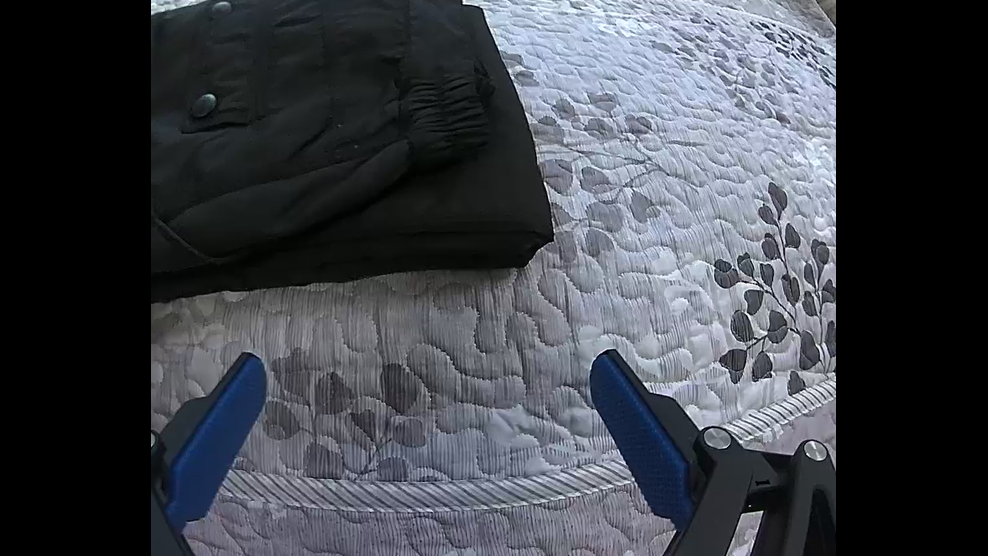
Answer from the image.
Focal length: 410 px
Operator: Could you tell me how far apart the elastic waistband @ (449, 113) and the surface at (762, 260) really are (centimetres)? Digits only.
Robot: 23.0
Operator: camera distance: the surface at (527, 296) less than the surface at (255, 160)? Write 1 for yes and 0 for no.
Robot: 0
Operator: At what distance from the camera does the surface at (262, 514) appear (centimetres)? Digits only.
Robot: 15.1
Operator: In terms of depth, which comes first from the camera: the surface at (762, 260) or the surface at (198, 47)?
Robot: surface at (198, 47)
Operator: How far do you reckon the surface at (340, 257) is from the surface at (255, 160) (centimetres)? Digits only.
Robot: 6.3
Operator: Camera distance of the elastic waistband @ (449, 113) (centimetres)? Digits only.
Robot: 18.5
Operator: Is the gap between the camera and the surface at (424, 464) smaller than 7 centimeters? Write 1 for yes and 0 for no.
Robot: 0
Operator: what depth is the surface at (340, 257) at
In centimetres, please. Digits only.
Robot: 18.7
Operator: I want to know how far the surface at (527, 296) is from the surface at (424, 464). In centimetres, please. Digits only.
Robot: 9.9
